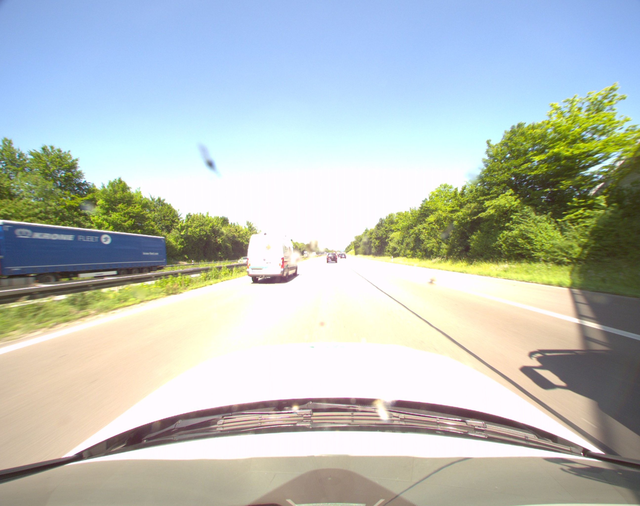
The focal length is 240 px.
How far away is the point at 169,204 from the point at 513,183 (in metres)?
59.1

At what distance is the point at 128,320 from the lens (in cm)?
575

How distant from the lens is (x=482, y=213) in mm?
19267

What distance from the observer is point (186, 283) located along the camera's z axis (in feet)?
37.8

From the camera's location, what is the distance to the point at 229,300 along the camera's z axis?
26.0 ft

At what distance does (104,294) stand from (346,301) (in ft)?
27.1

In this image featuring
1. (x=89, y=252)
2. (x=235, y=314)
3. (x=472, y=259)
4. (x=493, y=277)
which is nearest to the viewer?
(x=235, y=314)

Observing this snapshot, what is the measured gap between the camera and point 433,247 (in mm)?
31127

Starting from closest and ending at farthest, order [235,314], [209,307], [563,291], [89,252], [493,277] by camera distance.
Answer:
[235,314] < [209,307] < [563,291] < [493,277] < [89,252]

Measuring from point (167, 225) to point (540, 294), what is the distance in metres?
58.3

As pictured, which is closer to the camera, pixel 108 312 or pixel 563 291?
pixel 108 312

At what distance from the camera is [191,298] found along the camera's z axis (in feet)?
28.0

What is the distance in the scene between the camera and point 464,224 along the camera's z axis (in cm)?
2418

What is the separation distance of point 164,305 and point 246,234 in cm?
7509

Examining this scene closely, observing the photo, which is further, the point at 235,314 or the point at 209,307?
the point at 209,307

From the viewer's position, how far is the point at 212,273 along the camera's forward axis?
14.5 meters

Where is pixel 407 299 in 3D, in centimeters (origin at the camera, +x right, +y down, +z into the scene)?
(269, 155, 781)

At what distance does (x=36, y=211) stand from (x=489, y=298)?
135 feet

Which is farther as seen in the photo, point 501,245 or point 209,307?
point 501,245

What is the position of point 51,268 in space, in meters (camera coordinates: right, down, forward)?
(-18.26, 1.14, 16.04)

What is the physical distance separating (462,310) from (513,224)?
16.3 m

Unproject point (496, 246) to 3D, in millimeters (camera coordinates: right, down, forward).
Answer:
(14127, -370, 19676)

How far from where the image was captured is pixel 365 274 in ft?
56.0
